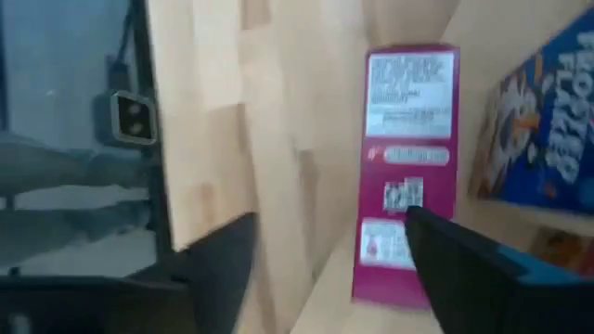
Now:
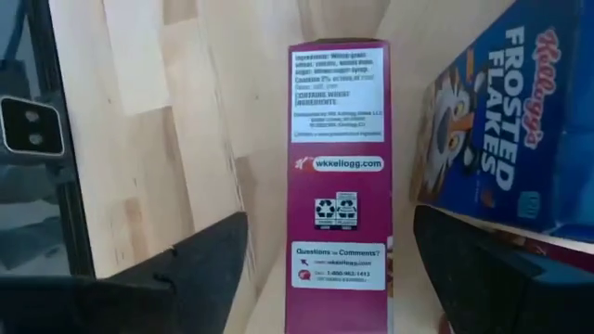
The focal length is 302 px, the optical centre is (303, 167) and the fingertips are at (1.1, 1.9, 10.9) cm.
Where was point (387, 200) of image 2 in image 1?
[451, 188]
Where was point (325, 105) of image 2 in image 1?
[397, 103]
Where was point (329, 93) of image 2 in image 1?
[401, 92]
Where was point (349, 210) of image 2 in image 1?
[414, 196]
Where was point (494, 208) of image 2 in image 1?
[556, 199]
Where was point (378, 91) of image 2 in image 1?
[446, 91]
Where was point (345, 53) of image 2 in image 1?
[418, 57]
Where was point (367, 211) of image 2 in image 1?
[431, 197]
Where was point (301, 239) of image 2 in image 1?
[370, 220]
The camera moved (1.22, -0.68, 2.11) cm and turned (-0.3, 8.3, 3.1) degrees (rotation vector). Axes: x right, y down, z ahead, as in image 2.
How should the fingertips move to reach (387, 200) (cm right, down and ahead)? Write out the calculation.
Match in image 1: (451, 188)
Lens distortion: small
With the camera's turn undone = (451, 188) rotated by (0.3, -8.3, -3.1) degrees = (401, 179)
Disparity in y = 179 − 200 = -21 px
Pixels from centre = 179 − 167 = 12 px
Depth = (focal length × move down − pixels from centre × move ahead) / disparity = (302 × (-0.68) − 12 × 2.11) / (-21) = (-205.36 − 25.32) / (-21) = -230.68 / (-21) = 11.0 cm
Right of the camera = (x − centre x) × depth / focal length = (387 − 303) × 11.0 / 302 = 3.1 cm
Down from the camera = (y − centre y) × depth / focal length = (200 − 167) × 11.0 / 302 = 1.2 cm
From the fingertips = (right, down, depth) − fingertips = (3.1, 1.2, 11.0) − (1.1, 1.9, 10.9) = (2.0, -0.7, 0.1) cm
Between the fingers? maybe
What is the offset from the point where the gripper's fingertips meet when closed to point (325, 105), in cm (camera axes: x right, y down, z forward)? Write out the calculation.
Match in image 1: (397, 103)
Lens distortion: small
With the camera's turn undone = (397, 103) rotated by (0.3, -8.3, -3.1) degrees = (347, 100)
Disparity in x = 347 − 325 = 22 px
Pixels from centre = 347 − 303 = 44 px
Depth = (focal length × move right − pixels from centre × move ahead) / disparity = (302 × 1.22 − 44 × 2.11) / 22 = (368.44 − 92.84) / 22 = 275.6 / 22 = 12.5 cm
Right of the camera = (x − centre x) × depth / focal length = (325 − 303) × 12.5 / 302 = 0.9 cm
Down from the camera = (y − centre y) × depth / focal length = (105 − 167) × 12.5 / 302 = -2.6 cm
From the fingertips = (right, down, depth) − fingertips = (0.9, -2.6, 12.5) − (1.1, 1.9, 10.9) = (-0.2, -4.5, 1.6) cm
Between the fingers? no
